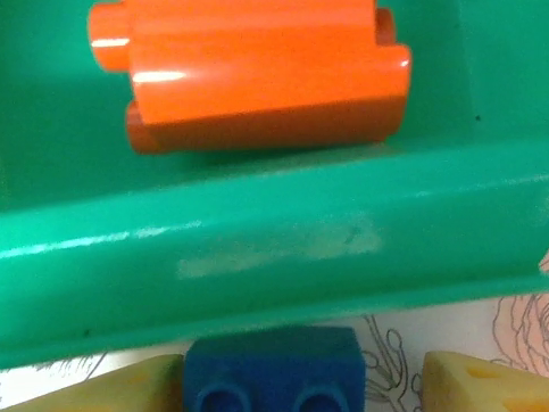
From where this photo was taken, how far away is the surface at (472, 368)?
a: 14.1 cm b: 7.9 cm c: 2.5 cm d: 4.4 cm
b: 7.9 cm
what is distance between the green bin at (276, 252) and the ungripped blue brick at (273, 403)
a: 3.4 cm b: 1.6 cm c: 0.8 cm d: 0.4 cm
a: 3.4 cm
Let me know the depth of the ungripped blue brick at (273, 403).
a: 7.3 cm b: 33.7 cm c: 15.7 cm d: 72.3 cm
a: 7.3 cm
